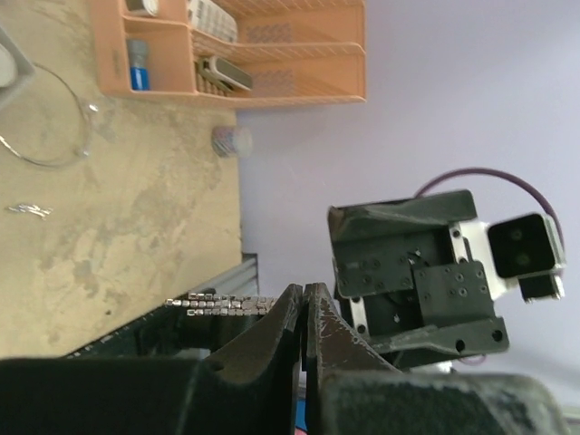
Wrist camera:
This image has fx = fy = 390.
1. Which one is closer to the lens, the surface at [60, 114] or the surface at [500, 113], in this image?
The surface at [60, 114].
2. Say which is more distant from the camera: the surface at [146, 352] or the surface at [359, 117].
The surface at [359, 117].
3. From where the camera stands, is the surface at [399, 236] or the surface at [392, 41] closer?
The surface at [399, 236].
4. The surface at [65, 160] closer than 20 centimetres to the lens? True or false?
False.
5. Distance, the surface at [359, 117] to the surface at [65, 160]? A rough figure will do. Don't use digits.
Fifty-three centimetres.
